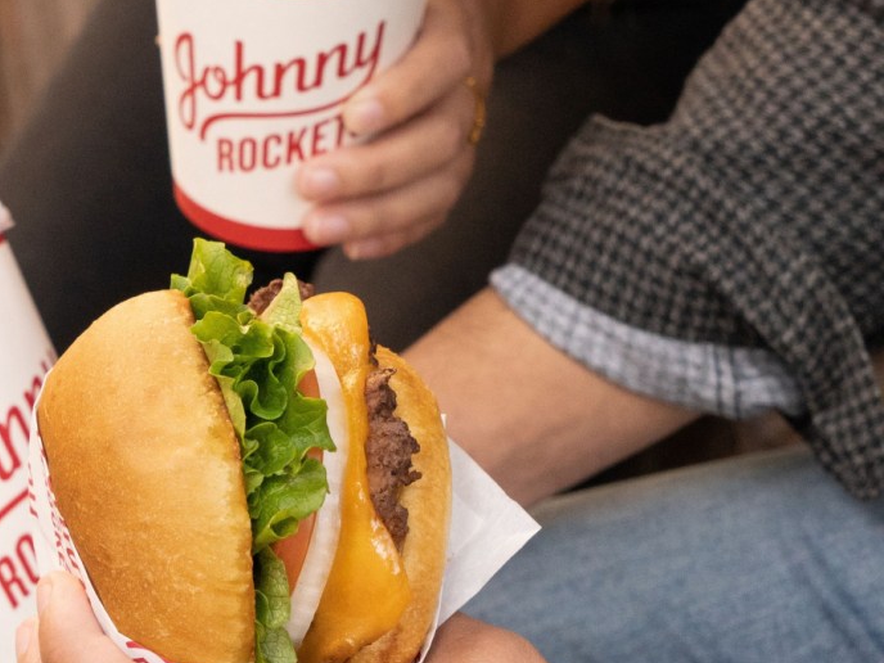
Please tell me the depth of the top bun seen at (x=153, y=483) as seen from the camera.
About 46.4 cm.
please estimate depth for the onion slice seen at (x=328, y=510)
Close to 48.8 cm.
The burger wrapper seen at (x=465, y=574) — depth?
The depth is 53.2 cm.
More than 79 cm between the camera and the melted cheese slice seen at (x=361, y=532)? Yes or no?
No.
the depth at the point at (x=163, y=325)?
Depth: 47.6 cm.
Please report the distance between the lens and the burger seen at (x=253, y=478).
46.7 cm or so.
